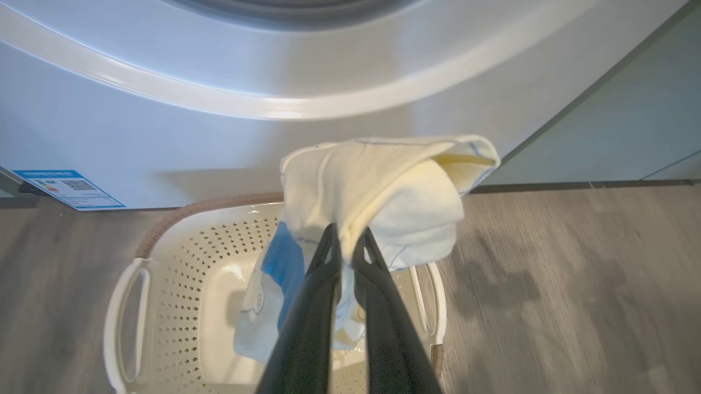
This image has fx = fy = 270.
distance camera to the basket seen at 181,284 - 34 cm
distance camera to pixel 562,137 - 35 cm
distance camera to pixel 162,284 - 30 cm
distance camera to pixel 353,376 - 36 cm
distance camera to pixel 579,334 - 47 cm
distance camera to pixel 628,137 - 37 cm
